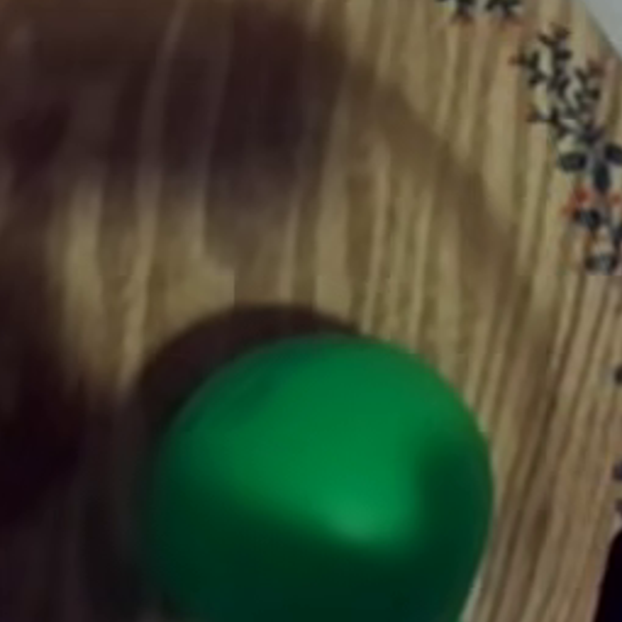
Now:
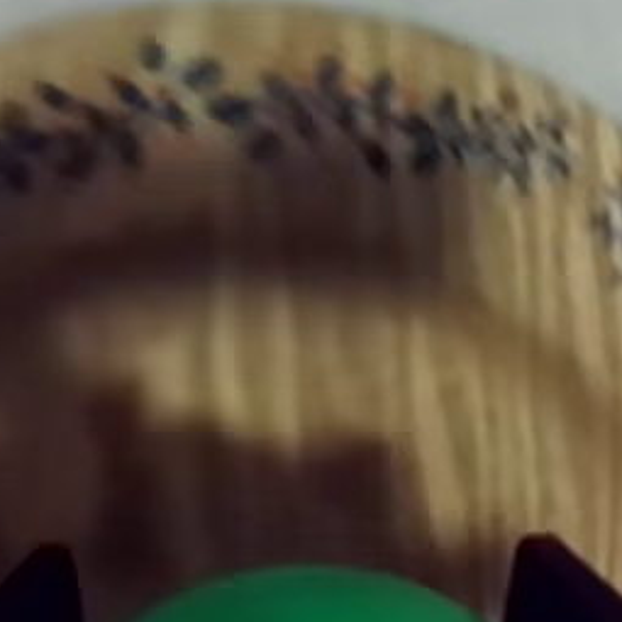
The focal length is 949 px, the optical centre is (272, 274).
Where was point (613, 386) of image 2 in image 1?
[513, 215]
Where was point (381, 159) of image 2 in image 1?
out of view
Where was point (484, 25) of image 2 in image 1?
out of view
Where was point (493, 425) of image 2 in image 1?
[394, 223]
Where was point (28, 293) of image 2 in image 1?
out of view
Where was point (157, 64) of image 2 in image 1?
out of view
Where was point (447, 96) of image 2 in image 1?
out of view
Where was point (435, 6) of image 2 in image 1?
out of view
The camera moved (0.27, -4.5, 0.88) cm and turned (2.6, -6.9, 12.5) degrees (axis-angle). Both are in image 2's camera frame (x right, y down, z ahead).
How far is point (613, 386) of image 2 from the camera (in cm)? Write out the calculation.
Match in image 1: (513, 215)
Lens distortion: too large to triangulate
Depth ≈ 20.5 cm
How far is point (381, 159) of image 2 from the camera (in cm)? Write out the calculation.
Match in image 1: out of view, so can't triangulate
Depth ≈ 20.8 cm
